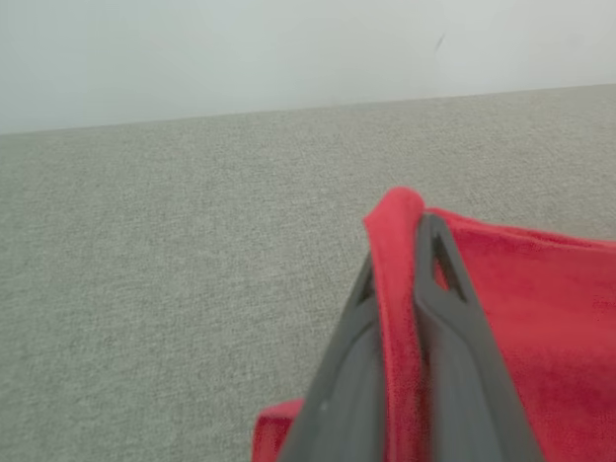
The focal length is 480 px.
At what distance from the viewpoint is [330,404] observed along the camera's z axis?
66mm

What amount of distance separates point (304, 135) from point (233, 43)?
0.206 m

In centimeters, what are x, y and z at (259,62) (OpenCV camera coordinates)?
(-4.8, -17.0, 49.2)

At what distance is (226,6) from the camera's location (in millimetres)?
458

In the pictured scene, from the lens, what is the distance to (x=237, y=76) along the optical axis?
49.7cm

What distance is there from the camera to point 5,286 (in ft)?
0.727

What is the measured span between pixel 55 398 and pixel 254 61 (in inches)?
15.31

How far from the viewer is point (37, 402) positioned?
0.177 meters

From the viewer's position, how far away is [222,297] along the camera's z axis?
0.205 m

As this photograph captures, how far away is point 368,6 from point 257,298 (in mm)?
381

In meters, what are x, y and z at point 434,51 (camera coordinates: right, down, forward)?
(0.139, -0.201, 0.510)

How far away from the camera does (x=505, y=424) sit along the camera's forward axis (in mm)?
59

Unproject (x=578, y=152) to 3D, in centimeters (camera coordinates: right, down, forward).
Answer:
(17.7, -5.2, 28.6)

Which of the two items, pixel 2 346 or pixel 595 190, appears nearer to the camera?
pixel 2 346

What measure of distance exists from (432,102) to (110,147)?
0.236m

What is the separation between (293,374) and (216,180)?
0.138 meters

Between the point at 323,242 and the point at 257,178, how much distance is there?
7.1cm

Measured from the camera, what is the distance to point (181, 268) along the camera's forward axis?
0.725ft

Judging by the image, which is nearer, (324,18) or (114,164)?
(114,164)

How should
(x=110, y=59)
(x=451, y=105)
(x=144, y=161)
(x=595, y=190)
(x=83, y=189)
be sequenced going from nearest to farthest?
(x=595, y=190)
(x=83, y=189)
(x=144, y=161)
(x=451, y=105)
(x=110, y=59)

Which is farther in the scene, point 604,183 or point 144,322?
point 604,183

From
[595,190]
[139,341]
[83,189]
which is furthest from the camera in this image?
[83,189]

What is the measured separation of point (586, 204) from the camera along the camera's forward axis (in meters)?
0.239
